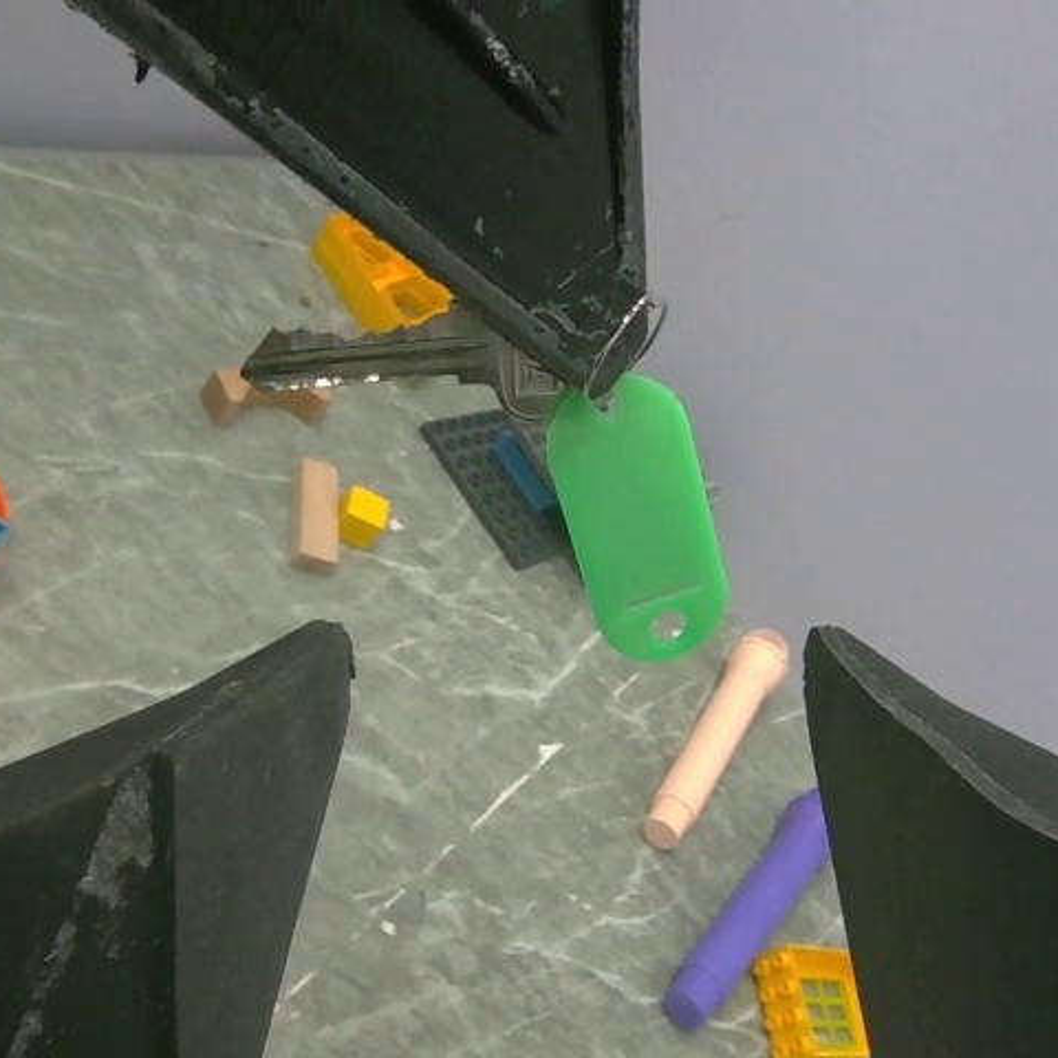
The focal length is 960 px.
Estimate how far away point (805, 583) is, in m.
0.796
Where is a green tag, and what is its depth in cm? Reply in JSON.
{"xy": [620, 452], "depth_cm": 14.1}
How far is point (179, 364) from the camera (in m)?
0.587
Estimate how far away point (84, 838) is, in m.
0.076
